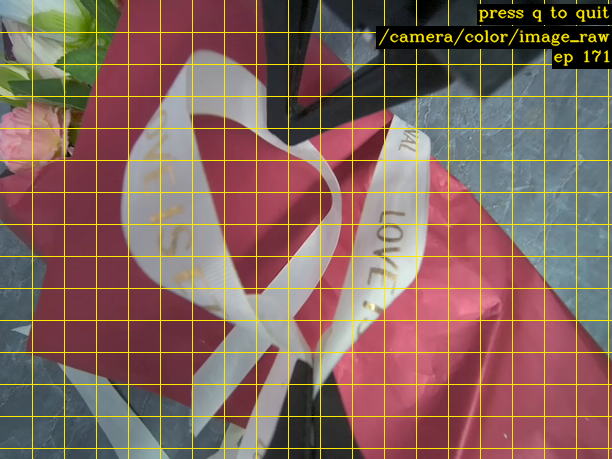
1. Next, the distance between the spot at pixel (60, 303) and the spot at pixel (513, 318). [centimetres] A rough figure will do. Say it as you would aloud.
Twenty-seven centimetres
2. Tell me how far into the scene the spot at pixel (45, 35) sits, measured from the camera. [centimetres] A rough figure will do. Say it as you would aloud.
Seventeen centimetres
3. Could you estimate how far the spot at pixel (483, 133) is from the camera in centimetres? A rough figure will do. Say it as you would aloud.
Nineteen centimetres
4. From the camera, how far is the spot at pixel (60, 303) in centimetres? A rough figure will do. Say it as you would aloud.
Sixteen centimetres
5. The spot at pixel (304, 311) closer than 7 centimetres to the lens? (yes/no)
No
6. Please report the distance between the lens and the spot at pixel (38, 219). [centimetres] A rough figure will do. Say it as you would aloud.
Sixteen centimetres
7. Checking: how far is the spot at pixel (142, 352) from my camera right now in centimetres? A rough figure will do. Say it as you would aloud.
Seventeen centimetres
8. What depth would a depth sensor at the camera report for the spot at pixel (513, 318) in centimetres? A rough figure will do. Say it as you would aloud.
Fourteen centimetres
